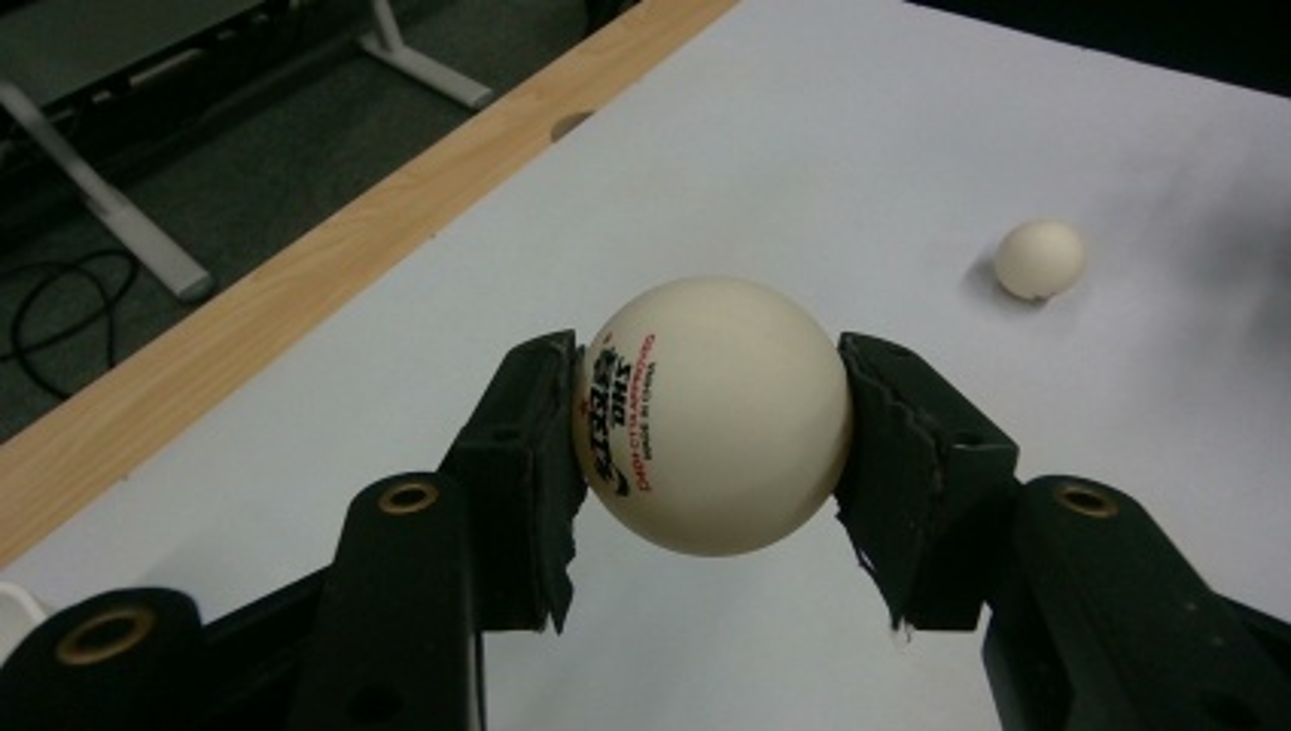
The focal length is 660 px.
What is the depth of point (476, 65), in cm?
172.6
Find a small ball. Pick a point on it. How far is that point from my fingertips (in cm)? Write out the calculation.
Where the fingertips would meet: pixel (701, 409), depth ≈ 11.4 cm
Small ball: pixel (1042, 248), depth ≈ 31.7 cm
Ahead = object depth - fingertip depth = 31.7 - 11.4 = 20.3 cm
Right of the fingertips ≈ 18.2 cm
Down from the fingertips ≈ -6.4 cm
Straight-line distance = sqrt(ahead^2 + right^2 + down^2) = sqrt(20.3^2 + 18.2^2 + (-6.4)^2) = 28.0 cm
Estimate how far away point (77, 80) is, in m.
1.314
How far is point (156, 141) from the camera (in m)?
1.623
